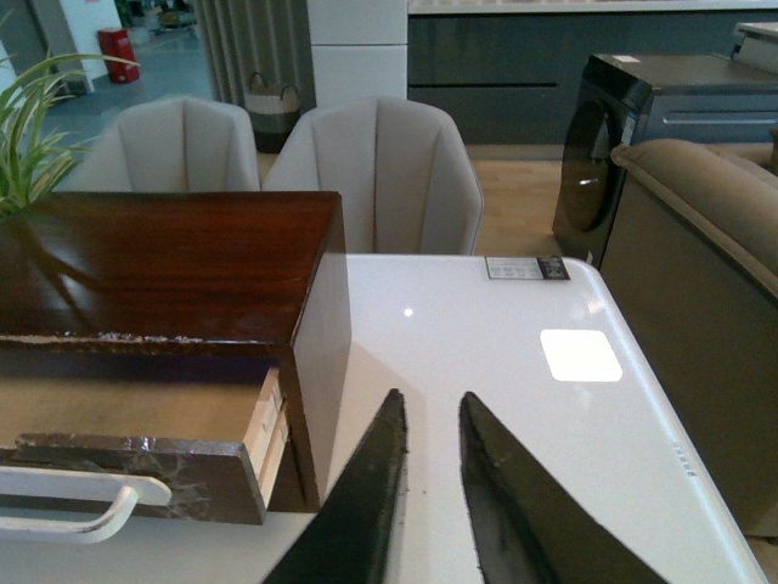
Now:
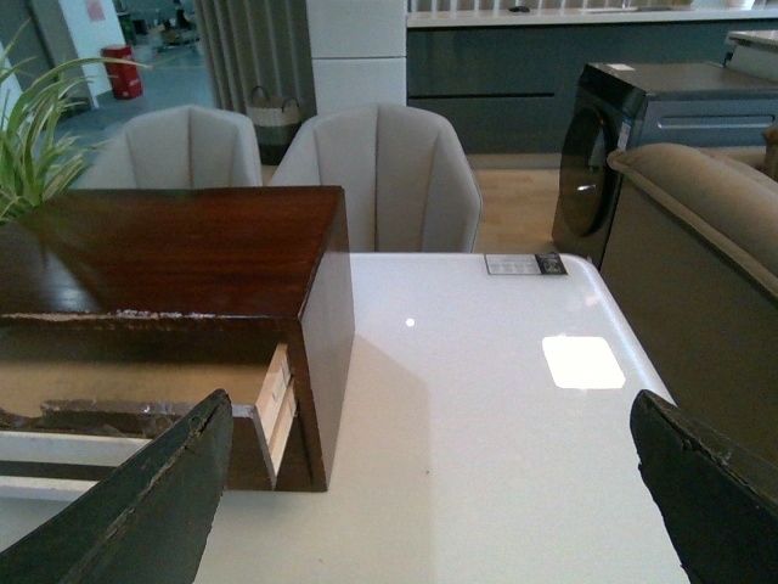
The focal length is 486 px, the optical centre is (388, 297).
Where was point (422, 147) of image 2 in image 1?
[422, 144]
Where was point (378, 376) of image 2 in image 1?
[375, 386]
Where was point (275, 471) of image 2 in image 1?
[265, 504]
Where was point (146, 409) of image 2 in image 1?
[127, 445]
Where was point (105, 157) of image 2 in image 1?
[97, 150]
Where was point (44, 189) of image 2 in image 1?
[31, 187]
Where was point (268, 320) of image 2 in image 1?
[258, 345]
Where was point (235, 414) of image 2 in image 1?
[221, 453]
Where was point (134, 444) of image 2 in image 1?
[115, 480]
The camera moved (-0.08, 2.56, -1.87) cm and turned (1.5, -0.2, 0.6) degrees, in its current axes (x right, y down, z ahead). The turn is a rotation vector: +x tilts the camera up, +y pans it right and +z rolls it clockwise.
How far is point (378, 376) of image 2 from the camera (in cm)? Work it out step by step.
Same point in image 1: (375, 386)
Lens distortion: small
Corrected for the turn = (375, 386) rotated by (-1.5, 0.2, -0.6) degrees = (378, 399)
Disparity in y = 399 - 376 = 23 px
Pixels from centre = 399 - 297 = 102 px
Depth = (focal length * move down - pixels from centre * move ahead) / disparity = (486 * 2.56 - 102 * (-1.87)) / 23 = (1244.16 - (-190.74)) / 23 = 1434.9 / 23 = 62.4 cm
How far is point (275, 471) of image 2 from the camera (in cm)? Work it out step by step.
Same point in image 1: (265, 504)
Lens distortion: small
Corrected for the turn = (265, 504) rotated by (-1.5, 0.2, -0.6) degrees = (268, 520)
Disparity in y = 520 - 471 = 49 px
Pixels from centre = 520 - 297 = 223 px
Depth = (focal length * move down - pixels from centre * move ahead) / disparity = (486 * 2.56 - 223 * (-1.87)) / 49 = (1244.16 - (-417.01)) / 49 = 1661.17 / 49 = 33.9 cm
